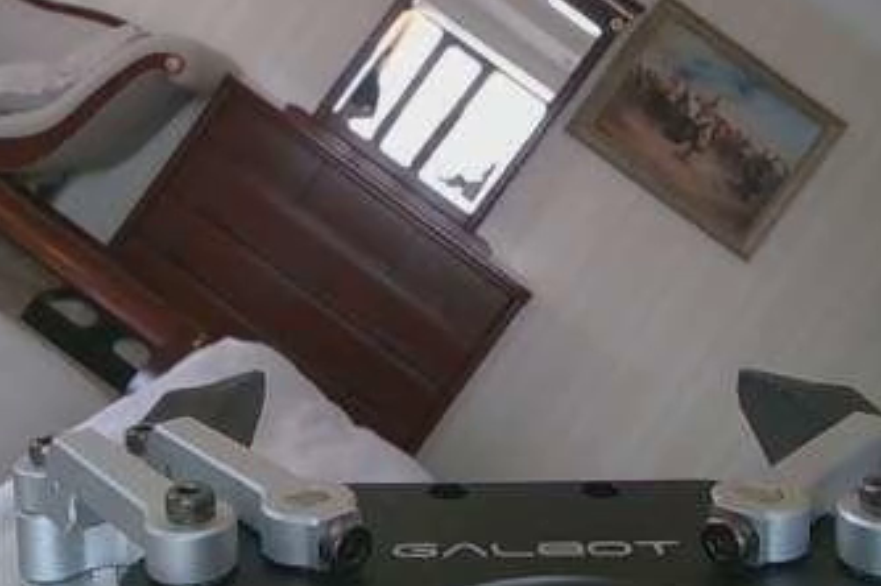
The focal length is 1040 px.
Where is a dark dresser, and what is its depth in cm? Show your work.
Pixel: (265, 233)
Endpoints: (170, 161), (467, 376)
Size in the image = sqrt((467 - 170)**2 + (376 - 161)**2) = 367 px
Real size ~ 110.9 cm
Depth = focal length * real size / size in the image = 1040 * 110.9 / 367 = 314.3 cm
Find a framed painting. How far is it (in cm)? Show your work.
Pixel: (692, 114)
Endpoints: (613, 60), (795, 191)
Size in the image = sqrt((795 - 613)**2 + (191 - 60)**2) = 224 px
Real size ~ 77.8 cm
Depth = focal length * real size / size in the image = 1040 * 77.8 / 224 = 361.2 cm
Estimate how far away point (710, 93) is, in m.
3.60
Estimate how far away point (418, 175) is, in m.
3.58
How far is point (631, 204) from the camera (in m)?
3.61
